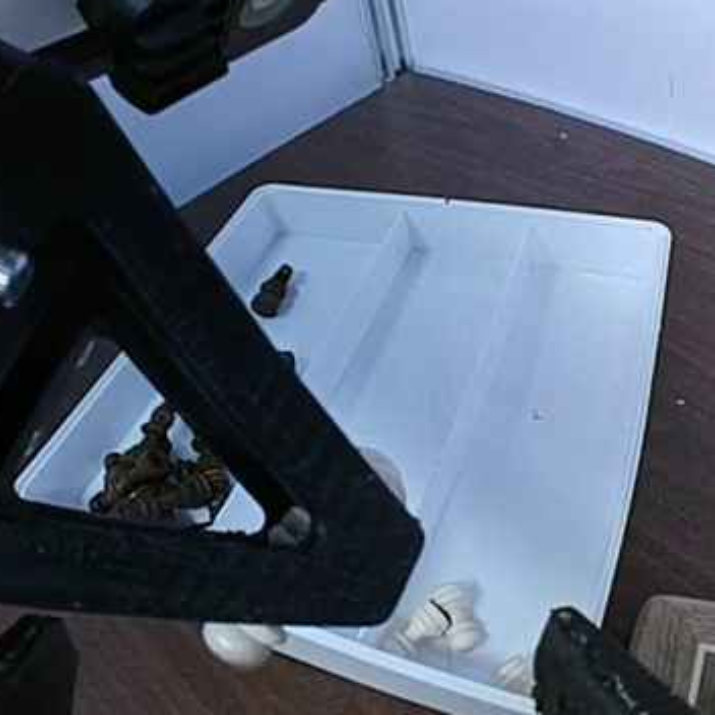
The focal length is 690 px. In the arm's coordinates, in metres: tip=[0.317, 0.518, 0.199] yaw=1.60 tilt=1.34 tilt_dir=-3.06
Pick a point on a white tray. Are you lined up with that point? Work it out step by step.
White tray: pixel (529, 460)
Where the gripper would land if lowered vertically: (299, 656)
Error right in the image ≈ 0.068 m
Error up in the image ≈ 0.153 m
Image right, in the arm's axes = (cos(yaw), sin(yaw)) = (cos(1.60), sin(1.60)) = (-0.029, 1.000)
Image up, in the arm's axes = (-sin(yaw), cos(yaw)) = (-1.000, -0.029)
Move = error right × image right + error up × image up = 0.068 × (-0.029, 1.000) + 0.153 × (-1.000, -0.029) = (-0.155, 0.064) m
New position = tip + move = (0.317, 0.518) + (-0.155, 0.064) = (0.162, 0.582) m
Distance to move = √((-0.155)² + 0.064²) = 0.168 m
Lined up (within 0.02 m)? 0.168 ≥ 0.02, so no
